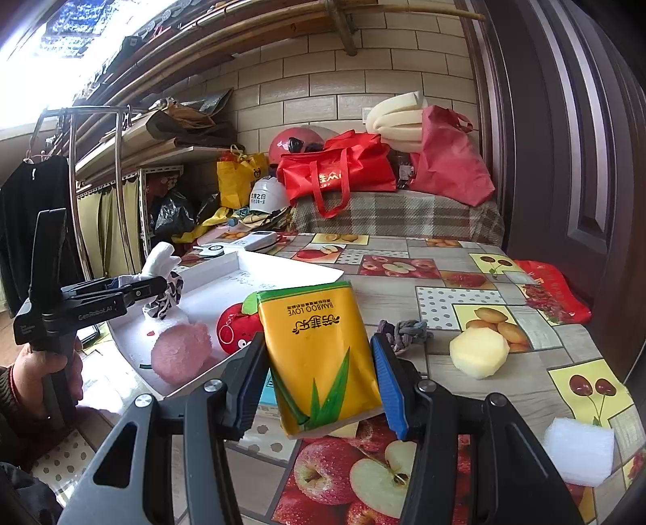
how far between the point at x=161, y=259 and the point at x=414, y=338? 28.7 centimetres
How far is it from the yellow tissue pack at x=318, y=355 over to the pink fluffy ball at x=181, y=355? 16.5 centimetres
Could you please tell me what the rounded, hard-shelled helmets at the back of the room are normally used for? Helmets are normally worn to protect the head from injury.
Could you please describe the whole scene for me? A black two-jawed gripper is at a yellow and green packet on a table covered in a fruit-patterned cloth, with a white tray of small soft items beside it. A hand holds another black device on the left. Behind the table are red bags, helmets, a metal rack and a pale brick wall, with a dark door on the right.
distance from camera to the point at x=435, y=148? 66.1 centimetres
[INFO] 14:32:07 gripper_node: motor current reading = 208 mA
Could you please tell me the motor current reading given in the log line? 208 mA
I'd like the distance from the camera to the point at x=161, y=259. 22.8 centimetres
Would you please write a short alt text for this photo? A black gripper reaches towards a yellow and green packet on a table with a fruit-patterned cover.
